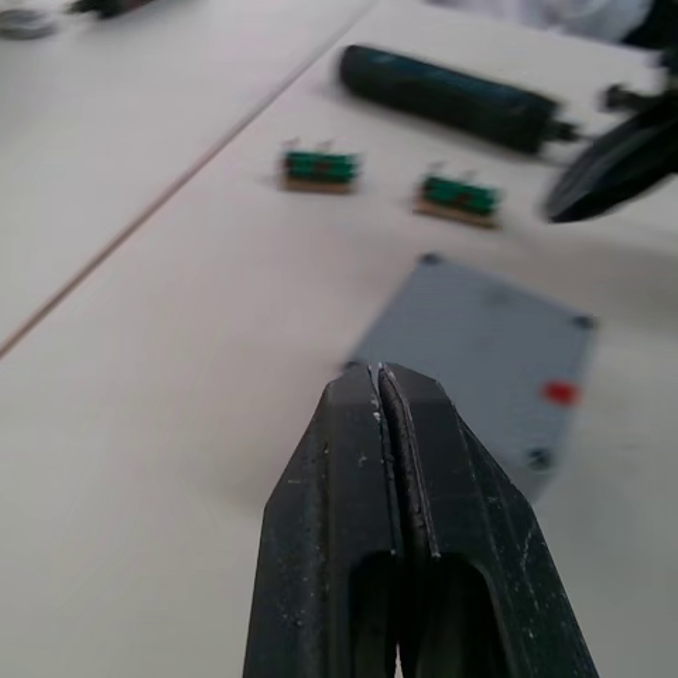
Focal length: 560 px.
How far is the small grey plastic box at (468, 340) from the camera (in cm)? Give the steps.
Real span ≈ 7.1 cm
Endpoints: (401, 291), (571, 415)
Span in pixels = √((571 − 401)² + (415 − 291)²) = 210 px
Depth = focal length × real span / span in pixels = 560 × 7.1 / 210 = 18.9 cm
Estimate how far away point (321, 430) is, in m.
0.076
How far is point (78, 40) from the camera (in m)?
0.466
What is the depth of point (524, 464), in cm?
15.9
